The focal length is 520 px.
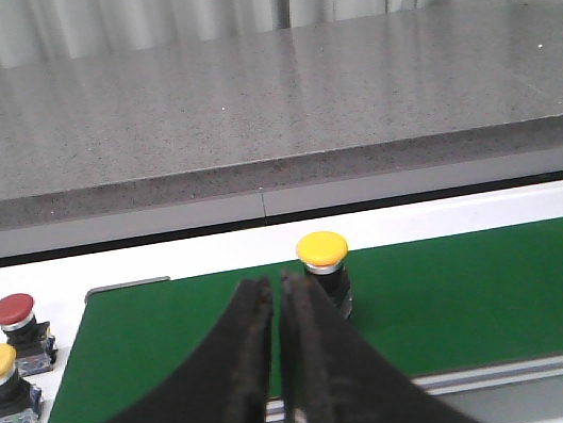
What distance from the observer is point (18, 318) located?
467mm

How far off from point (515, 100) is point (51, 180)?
587mm

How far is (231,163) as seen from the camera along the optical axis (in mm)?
621

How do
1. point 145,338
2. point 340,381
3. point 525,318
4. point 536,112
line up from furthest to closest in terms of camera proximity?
1. point 536,112
2. point 145,338
3. point 525,318
4. point 340,381

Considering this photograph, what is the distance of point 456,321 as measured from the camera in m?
0.41

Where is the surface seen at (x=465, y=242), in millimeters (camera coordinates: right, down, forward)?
(167, 28, 483)

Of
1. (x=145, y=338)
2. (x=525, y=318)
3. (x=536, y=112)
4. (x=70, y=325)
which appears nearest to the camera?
(x=525, y=318)

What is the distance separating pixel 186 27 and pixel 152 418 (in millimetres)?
1151

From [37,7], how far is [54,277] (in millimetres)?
728

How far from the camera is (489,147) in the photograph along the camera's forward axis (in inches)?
25.19

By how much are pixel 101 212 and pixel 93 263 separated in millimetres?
64

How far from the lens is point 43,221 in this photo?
25.01 inches

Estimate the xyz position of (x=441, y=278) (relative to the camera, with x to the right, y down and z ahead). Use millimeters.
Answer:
(134, 56, 447)

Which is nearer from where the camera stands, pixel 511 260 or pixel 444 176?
pixel 511 260

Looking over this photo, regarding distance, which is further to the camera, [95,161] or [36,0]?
[36,0]

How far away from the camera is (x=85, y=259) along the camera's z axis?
2.144 feet

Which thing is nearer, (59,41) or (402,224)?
(402,224)

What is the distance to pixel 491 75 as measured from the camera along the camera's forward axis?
75.2 cm

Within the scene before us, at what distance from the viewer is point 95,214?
2.091ft

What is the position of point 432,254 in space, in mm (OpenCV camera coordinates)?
(135, 38, 475)

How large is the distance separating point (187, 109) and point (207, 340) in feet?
2.41

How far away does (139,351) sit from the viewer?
42.1 cm

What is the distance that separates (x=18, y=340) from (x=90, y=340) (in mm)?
92
